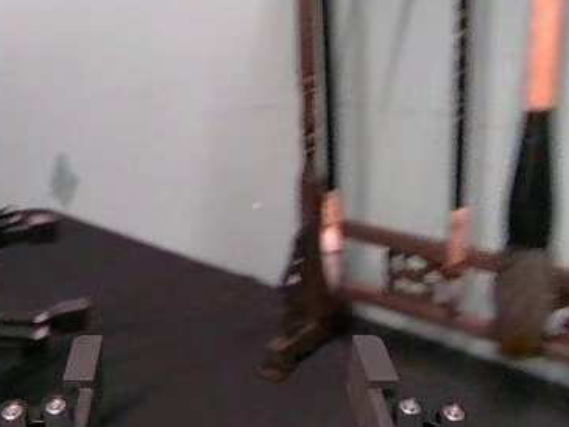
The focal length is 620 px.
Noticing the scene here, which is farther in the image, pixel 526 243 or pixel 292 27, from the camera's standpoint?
pixel 292 27

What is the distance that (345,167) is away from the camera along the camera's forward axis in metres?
0.496

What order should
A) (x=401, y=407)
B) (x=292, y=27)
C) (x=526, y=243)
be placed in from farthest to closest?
(x=292, y=27) > (x=526, y=243) > (x=401, y=407)

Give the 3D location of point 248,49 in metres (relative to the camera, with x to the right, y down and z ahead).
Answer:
(-0.031, -0.143, 0.525)

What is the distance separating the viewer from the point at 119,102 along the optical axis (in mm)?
659

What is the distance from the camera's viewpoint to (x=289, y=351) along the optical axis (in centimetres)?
44.9

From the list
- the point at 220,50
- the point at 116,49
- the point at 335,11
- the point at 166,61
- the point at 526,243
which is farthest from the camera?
the point at 116,49

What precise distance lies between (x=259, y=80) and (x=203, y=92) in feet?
0.238

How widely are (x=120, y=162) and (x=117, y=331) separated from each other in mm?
244

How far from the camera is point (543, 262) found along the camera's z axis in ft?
1.112

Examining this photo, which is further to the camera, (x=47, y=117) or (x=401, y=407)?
(x=47, y=117)

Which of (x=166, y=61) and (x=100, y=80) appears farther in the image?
(x=100, y=80)

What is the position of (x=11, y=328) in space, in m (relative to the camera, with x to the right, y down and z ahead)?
(-0.144, 0.061, 0.313)

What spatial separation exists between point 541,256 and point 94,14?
0.515 meters

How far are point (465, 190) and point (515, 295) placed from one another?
6.3cm

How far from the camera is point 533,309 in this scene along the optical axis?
347mm

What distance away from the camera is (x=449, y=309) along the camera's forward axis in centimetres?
40.3

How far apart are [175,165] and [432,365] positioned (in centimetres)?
31.5

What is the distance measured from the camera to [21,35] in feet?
2.455

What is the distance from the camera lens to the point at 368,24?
1.463 ft

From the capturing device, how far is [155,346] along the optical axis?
19.34 inches

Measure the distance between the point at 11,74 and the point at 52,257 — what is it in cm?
29.8

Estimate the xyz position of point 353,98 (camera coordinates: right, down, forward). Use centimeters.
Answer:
(5.1, -8.8, 47.3)
